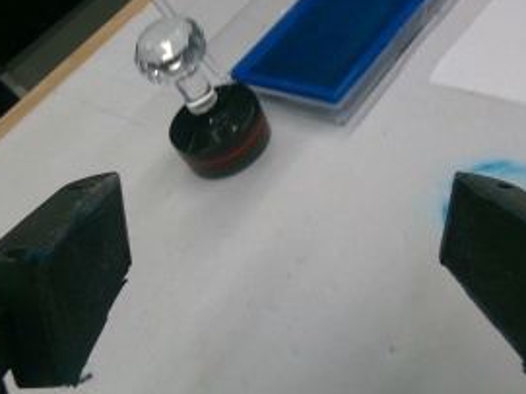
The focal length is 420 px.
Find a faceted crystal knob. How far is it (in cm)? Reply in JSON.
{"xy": [171, 45], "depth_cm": 18.8}
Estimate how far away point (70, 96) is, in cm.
37.1
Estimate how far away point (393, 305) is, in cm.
15.5
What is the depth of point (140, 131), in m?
0.293
